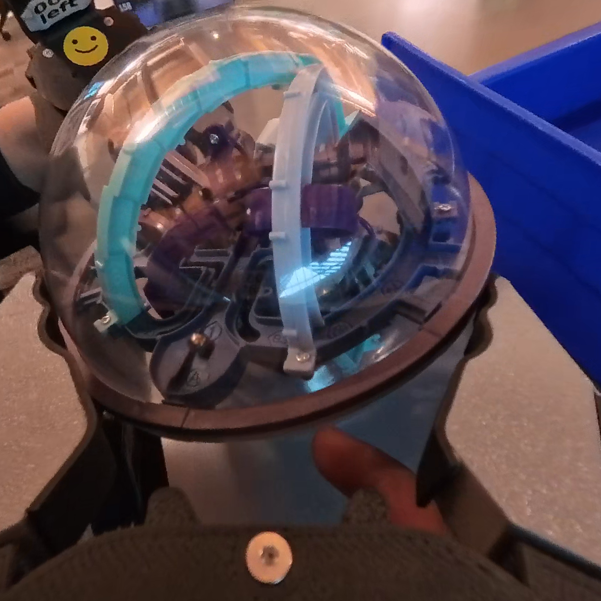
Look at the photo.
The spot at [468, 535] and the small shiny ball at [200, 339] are 6.9 cm apart.
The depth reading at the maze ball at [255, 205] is 9.9 cm.
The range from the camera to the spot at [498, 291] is 11.6 cm.
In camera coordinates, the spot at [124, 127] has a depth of 10.2 cm.
